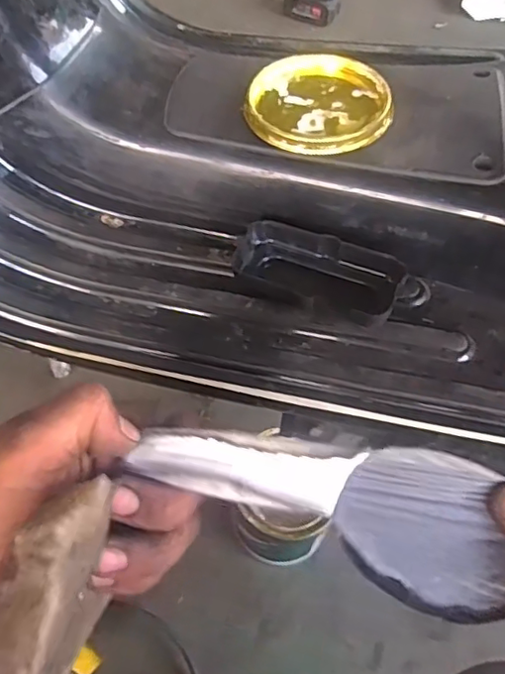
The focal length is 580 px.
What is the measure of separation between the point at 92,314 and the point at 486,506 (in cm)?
27.1

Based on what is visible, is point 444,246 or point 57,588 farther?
point 444,246

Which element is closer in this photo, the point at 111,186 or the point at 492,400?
the point at 492,400

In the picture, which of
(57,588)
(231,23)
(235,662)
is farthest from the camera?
(231,23)

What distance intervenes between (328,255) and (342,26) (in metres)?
1.061

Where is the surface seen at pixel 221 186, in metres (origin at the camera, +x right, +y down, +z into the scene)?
(-0.022, -0.108, 0.408)

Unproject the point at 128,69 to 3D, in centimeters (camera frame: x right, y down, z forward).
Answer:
(-9.1, -19.7, 41.4)

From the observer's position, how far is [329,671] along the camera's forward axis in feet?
1.950

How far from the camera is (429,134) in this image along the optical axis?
1.244 ft

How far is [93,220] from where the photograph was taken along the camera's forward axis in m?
0.436

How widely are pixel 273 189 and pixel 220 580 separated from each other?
0.439 meters

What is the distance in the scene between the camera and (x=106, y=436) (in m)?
0.224

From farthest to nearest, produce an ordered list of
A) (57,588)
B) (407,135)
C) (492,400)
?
(407,135)
(492,400)
(57,588)

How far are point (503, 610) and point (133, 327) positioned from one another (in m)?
0.265

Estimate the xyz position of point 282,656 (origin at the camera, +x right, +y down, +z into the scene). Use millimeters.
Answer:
(31, 319, 608)

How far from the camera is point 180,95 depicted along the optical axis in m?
0.412

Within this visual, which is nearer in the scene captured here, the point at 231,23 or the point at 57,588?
the point at 57,588

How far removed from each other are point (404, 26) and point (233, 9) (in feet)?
1.348

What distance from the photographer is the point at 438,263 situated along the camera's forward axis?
385 mm

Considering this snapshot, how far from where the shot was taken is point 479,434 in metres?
0.345

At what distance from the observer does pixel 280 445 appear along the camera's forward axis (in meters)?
0.221

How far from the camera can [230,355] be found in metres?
0.376
